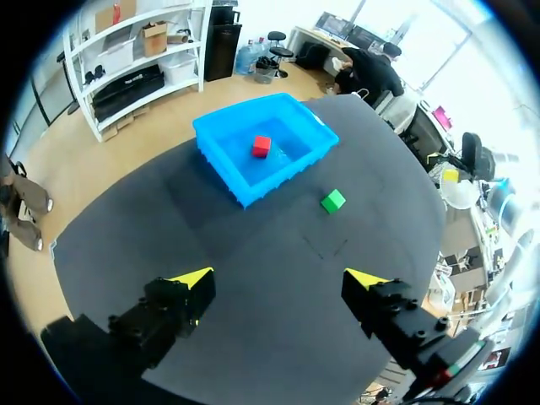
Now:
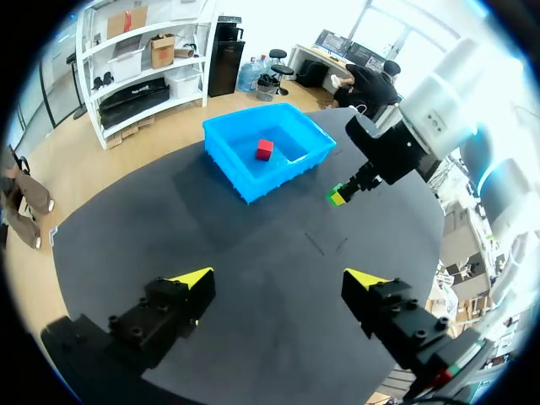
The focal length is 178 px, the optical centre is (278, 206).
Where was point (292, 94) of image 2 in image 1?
[291, 76]
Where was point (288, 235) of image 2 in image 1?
[286, 239]
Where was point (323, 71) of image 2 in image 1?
[324, 53]
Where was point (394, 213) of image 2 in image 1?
[395, 210]
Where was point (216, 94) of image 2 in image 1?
[213, 78]
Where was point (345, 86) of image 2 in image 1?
[346, 69]
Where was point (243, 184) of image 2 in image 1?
[238, 188]
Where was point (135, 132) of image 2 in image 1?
[130, 121]
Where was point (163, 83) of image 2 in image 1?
[157, 70]
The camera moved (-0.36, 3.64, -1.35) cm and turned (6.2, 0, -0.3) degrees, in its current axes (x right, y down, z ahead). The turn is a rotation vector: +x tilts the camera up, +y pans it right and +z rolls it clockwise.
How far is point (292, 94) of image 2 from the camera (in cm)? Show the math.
Match in image 1: (291, 76)
Lens distortion: too large to triangulate
Estimated depth ≈ 209.1 cm
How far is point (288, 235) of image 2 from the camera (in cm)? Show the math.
Match in image 1: (286, 239)
Lens distortion: small
Without the rotation = (286, 239) rotated by (-6.2, 0, 0.3) degrees = (286, 259)
Disparity in y = 259 − 235 = 24 px
Pixels from centre = 259 − 206 = 53 px
Depth = (focal length × move down − pixels from centre × move ahead) / disparity = (178 × 3.64 − 53 × (-1.35)) / 24 = (647.92 − (-71.55)) / 24 = 719.47 / 24 = 30.0 cm
